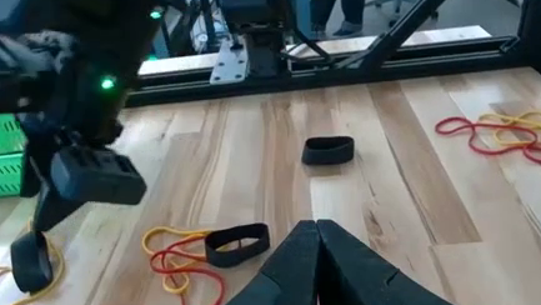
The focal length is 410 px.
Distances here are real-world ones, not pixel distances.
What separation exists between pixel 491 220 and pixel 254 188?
0.215 metres

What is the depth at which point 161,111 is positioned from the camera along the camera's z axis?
0.572 meters

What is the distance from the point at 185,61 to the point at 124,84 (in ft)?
1.409

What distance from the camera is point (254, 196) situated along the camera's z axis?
394 millimetres

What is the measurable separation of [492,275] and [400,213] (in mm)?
89

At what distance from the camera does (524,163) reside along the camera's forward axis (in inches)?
15.00

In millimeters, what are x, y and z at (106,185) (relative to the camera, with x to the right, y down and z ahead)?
(-104, 21, 258)

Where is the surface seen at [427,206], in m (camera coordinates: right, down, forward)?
(0.139, 0.048, 0.350)

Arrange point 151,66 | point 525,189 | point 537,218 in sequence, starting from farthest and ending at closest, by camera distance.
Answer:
point 151,66 > point 525,189 > point 537,218

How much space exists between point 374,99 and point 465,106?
11.0 centimetres

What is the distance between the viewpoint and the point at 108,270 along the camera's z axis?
0.338m

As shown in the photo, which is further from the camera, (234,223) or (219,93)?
(219,93)

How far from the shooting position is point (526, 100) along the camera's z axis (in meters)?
0.474

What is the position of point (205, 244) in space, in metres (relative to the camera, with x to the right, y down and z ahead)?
(-0.051, 0.072, 0.318)

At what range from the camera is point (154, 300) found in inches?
12.02

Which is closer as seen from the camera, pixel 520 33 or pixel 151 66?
pixel 520 33

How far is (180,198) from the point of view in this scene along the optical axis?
407 mm

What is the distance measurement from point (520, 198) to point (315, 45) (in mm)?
343

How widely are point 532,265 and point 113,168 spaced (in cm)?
30.4

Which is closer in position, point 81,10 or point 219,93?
point 81,10

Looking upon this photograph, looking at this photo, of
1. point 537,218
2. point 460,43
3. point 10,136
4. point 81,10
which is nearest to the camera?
point 81,10

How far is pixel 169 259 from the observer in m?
0.337

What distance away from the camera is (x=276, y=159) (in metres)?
0.442
